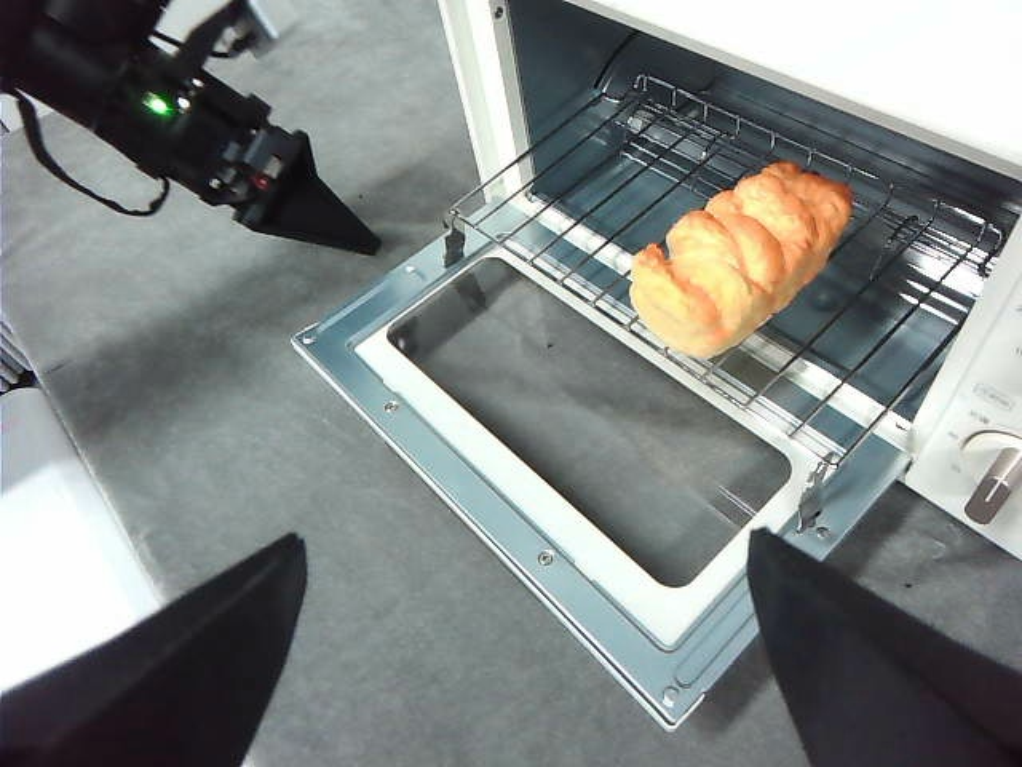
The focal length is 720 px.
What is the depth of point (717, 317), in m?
0.30
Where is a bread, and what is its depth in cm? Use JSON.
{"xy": [746, 251], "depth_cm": 30.6}
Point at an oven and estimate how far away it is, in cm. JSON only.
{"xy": [615, 464], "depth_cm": 39.1}
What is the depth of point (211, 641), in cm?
9.2
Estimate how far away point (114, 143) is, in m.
0.38
